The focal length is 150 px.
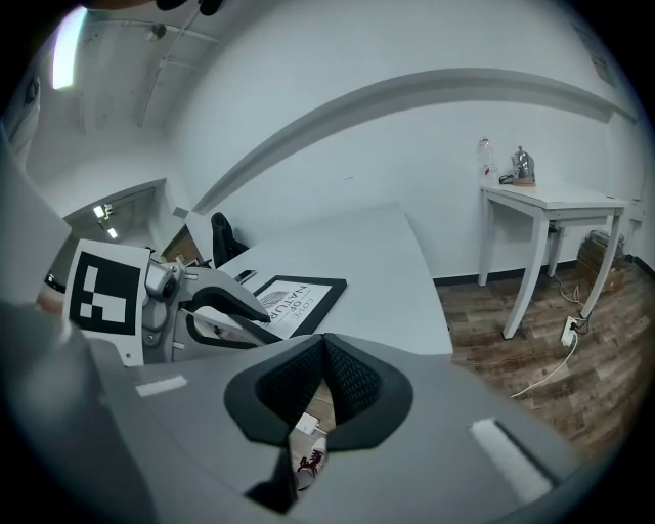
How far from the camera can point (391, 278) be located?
25.3 centimetres

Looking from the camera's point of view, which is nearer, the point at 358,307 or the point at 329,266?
the point at 358,307

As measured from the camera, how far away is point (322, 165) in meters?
1.013

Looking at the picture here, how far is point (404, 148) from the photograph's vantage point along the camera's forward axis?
77.6cm

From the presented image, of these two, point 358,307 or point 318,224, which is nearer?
point 358,307

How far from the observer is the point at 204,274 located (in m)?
0.146

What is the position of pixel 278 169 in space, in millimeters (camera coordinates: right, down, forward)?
(-402, -749, 1142)

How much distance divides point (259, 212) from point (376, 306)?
153.9cm

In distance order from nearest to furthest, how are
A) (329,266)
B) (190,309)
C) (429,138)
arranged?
(190,309) < (329,266) < (429,138)

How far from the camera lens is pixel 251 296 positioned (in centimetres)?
18.2

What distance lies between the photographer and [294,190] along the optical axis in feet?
3.914

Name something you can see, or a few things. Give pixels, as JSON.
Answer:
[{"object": "small white side table", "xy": [554, 205]}]

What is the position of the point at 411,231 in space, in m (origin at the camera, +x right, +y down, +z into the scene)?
(0.243, -0.081, 0.409)

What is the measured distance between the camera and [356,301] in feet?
0.766

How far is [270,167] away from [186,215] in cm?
177.5

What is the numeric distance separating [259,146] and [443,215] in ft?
4.657

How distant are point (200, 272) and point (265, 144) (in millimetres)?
1266

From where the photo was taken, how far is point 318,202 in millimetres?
1165
